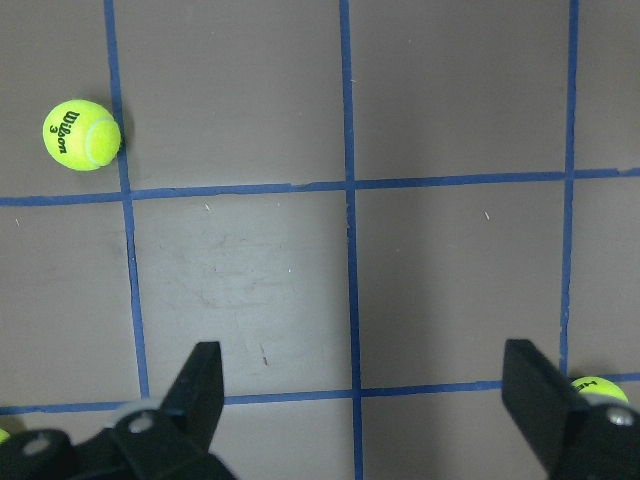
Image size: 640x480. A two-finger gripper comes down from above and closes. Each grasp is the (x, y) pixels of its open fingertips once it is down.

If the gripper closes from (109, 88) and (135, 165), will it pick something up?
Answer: No

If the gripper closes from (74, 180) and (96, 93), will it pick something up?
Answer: Yes

